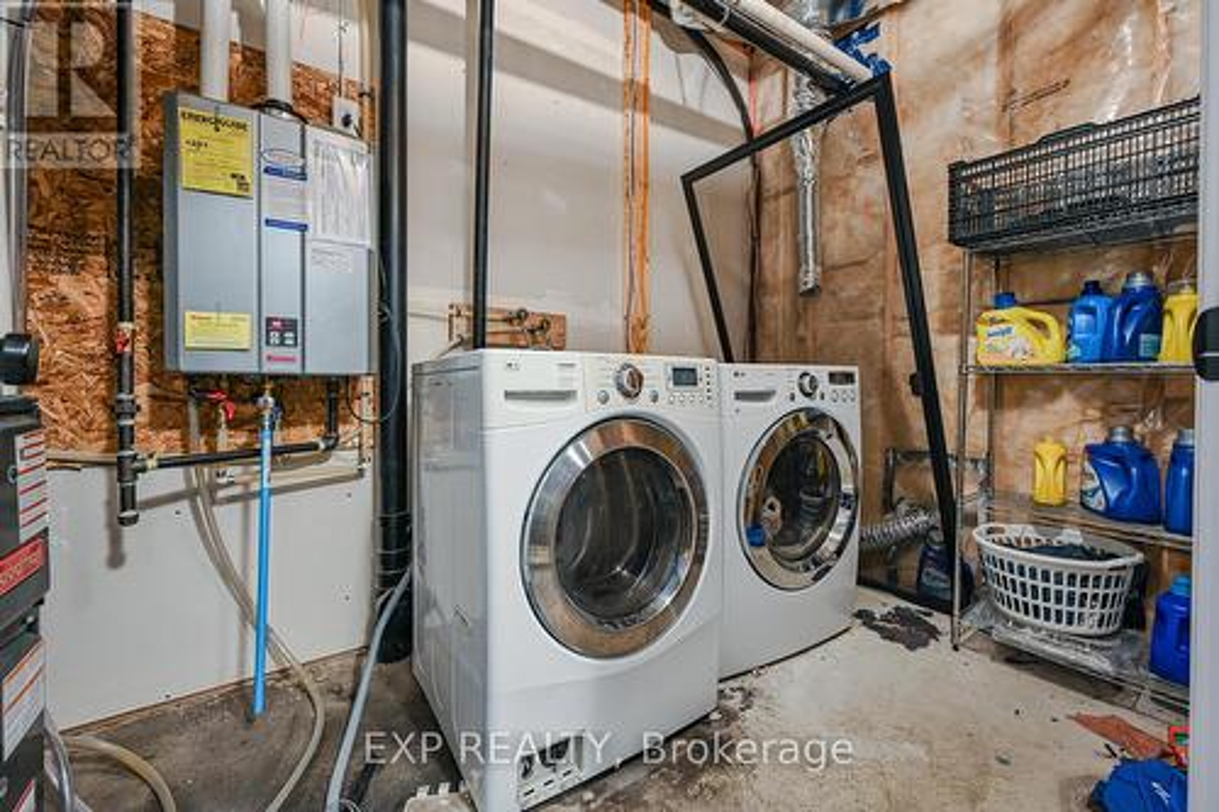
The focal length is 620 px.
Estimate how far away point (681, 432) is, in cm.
156.1
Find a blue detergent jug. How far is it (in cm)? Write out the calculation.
Location: (1173, 632)
Edge pixels: (1169, 679), (1178, 576)
Span in the image = √((1178 − 1169)² + (679 − 576)²) = 103 px
Actual span ≈ 27.5 cm
Depth = focal length × actual span / span in the image = 620 × 27.5 / 103 = 165.5 cm
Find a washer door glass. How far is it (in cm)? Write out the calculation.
Location: (615, 537)
Edge pixels: (588, 654), (642, 420)
Span in the image = √((642 − 588)² + (654 − 420)²) = 240 px
Actual span ≈ 61.7 cm
Depth = focal length × actual span / span in the image = 620 × 61.7 / 240 = 159.4 cm
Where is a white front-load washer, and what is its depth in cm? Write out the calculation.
Location: (788, 508)
Edge pixels: (778, 659), (796, 366)
Span in the image = √((796 − 778)² + (659 − 366)²) = 294 px
Actual span ≈ 92.1 cm
Depth = focal length × actual span / span in the image = 620 × 92.1 / 294 = 194.2 cm
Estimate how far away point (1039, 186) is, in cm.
186.0
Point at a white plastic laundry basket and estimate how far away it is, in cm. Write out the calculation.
Location: (1056, 579)
Edge pixels: (981, 554), (1125, 601)
Span in the image = √((1125 − 981)² + (601 − 554)²) = 151 px
Actual span ≈ 43.9 cm
Depth = focal length × actual span / span in the image = 620 × 43.9 / 151 = 180.3 cm
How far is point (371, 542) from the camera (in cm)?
202.0
